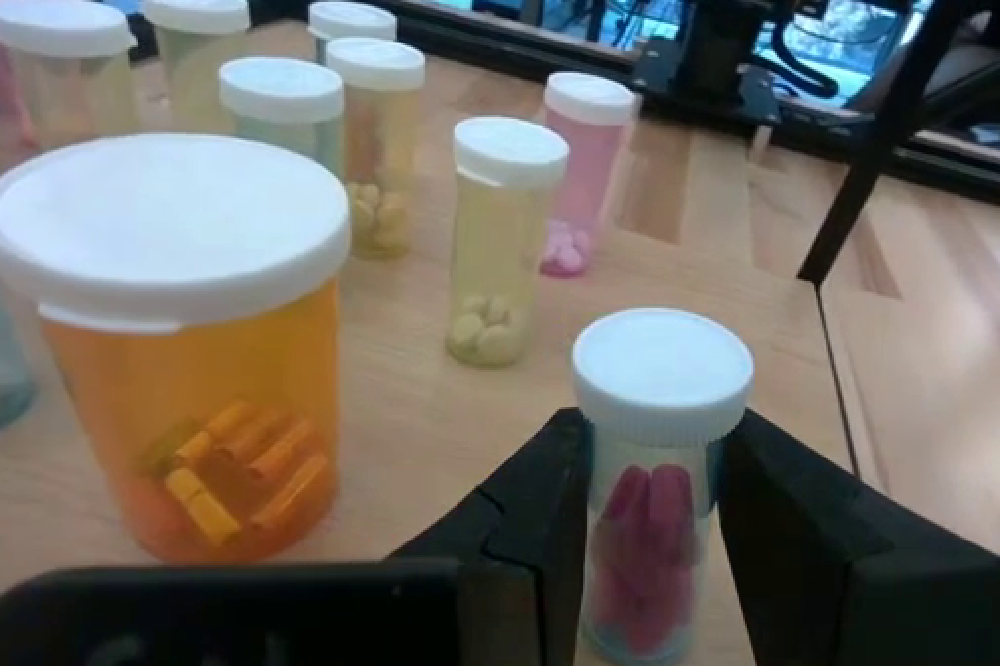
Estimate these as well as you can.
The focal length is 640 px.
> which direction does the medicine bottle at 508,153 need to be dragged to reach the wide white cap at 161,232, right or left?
left
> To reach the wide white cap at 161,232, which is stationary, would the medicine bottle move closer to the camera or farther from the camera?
closer
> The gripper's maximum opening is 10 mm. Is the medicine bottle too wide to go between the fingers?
yes
